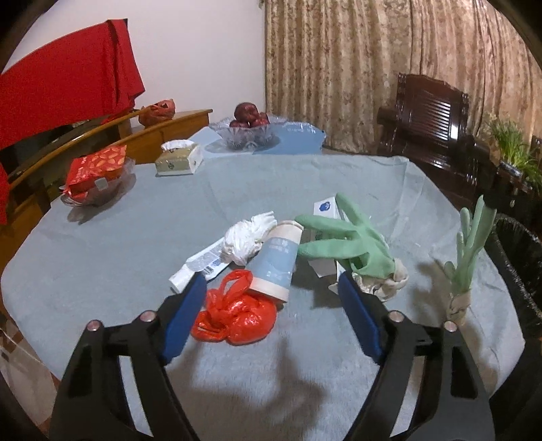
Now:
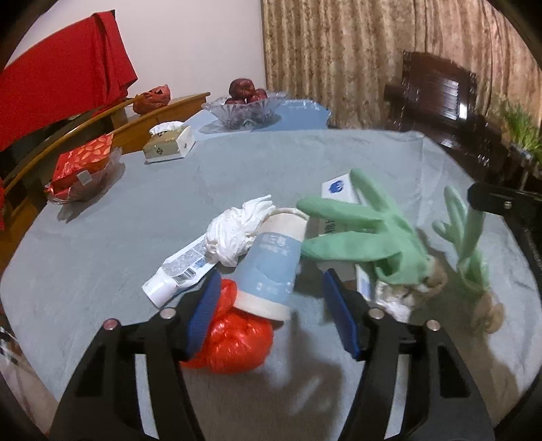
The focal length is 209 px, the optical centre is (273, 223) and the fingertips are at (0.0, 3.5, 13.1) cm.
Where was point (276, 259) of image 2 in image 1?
[281, 255]
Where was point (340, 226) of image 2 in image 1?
[326, 235]
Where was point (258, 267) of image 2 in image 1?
[268, 260]
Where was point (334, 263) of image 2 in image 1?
[320, 259]
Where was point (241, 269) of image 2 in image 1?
[255, 262]
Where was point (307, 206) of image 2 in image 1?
[302, 221]
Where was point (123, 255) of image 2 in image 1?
[144, 256]
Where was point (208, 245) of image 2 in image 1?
[226, 248]
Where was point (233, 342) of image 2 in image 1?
[249, 314]
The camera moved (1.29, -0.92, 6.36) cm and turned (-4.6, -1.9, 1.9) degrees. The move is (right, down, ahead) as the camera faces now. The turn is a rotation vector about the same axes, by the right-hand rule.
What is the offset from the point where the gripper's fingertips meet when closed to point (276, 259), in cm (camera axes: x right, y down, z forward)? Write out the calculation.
Match in image 1: (281, 255)
Lens distortion: small
With the camera's turn undone = (281, 255) rotated by (4.6, 1.9, -1.9) degrees = (289, 238)
Parallax in y = 238 − 259 = -21 px
Pixels from centre = 238 − 223 = 15 px
Depth = (focal length × move down − pixels from centre × move ahead) ÷ parallax = (209 × (-0.92) − 15 × 6.36) ÷ (-21) = (-192.28 − 95.4) ÷ (-21) = -287.68 ÷ (-21) = 13.7 cm
Right of the camera = (x − centre x) × depth ÷ focal length = (276 − 273) × 13.7 ÷ 209 = 0.2 cm
Down from the camera = (y − centre y) × depth ÷ focal length = (259 − 223) × 13.7 ÷ 209 = 2.4 cm
Offset = (right, down, depth) − fingertips = (0.2, 2.4, 13.7) − (0.0, 3.5, 13.1) = (0.2, -1.1, 0.6) cm
Between the fingers? maybe
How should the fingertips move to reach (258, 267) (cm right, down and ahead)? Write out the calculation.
Match in image 1: (268, 260)
Lens distortion: small
With the camera's turn undone = (268, 260) rotated by (4.6, 1.9, -1.9) degrees = (276, 243)
Parallax in y = 243 − 267 = -24 px
Pixels from centre = 243 − 223 = 20 px
Depth = (focal length × move down − pixels from centre × move ahead) ÷ parallax = (209 × (-0.92) − 20 × 6.36) ÷ (-24) = (-192.28 − 127.2) ÷ (-24) = -319.48 ÷ (-24) = 13.3 cm
Right of the camera = (x − centre x) × depth ÷ focal length = (258 − 273) × 13.3 ÷ 209 = -1.0 cm
Down from the camera = (y − centre y) × depth ÷ focal length = (267 − 223) × 13.3 ÷ 209 = 2.8 cm
Offset = (right, down, depth) − fingertips = (-1.0, 2.8, 13.3) − (0.0, 3.5, 13.1) = (-1.0, -0.7, 0.2) cm
Between the fingers? yes
